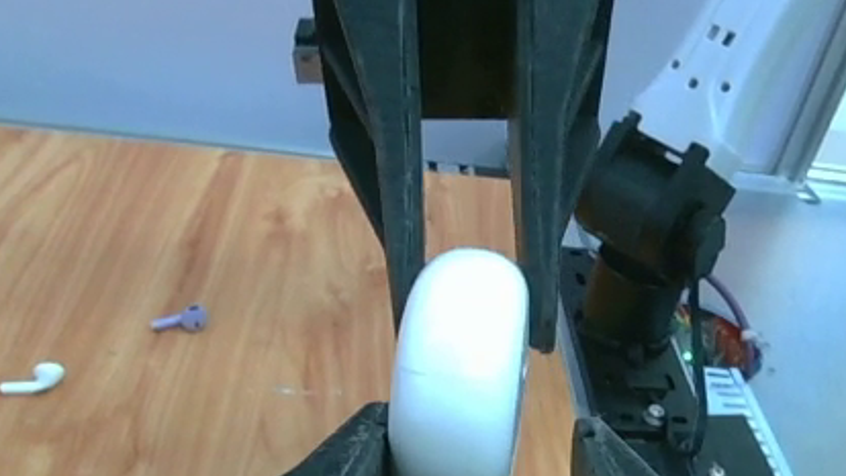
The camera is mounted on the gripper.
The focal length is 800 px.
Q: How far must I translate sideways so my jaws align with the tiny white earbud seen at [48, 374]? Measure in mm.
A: left: 244 mm
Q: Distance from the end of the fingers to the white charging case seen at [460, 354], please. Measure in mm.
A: 32 mm
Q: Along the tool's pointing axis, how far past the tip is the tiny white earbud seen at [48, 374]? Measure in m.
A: 0.173 m
